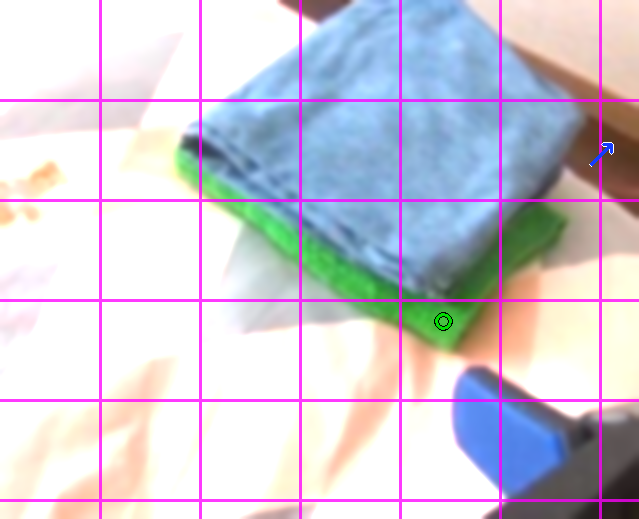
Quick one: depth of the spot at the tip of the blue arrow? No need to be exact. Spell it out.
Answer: One hundred fifty-two centimetres.
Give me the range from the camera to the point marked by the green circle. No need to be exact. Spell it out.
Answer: Fifty centimetres.
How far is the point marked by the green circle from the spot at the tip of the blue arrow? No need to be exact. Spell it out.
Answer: One hundred twenty-one centimetres.
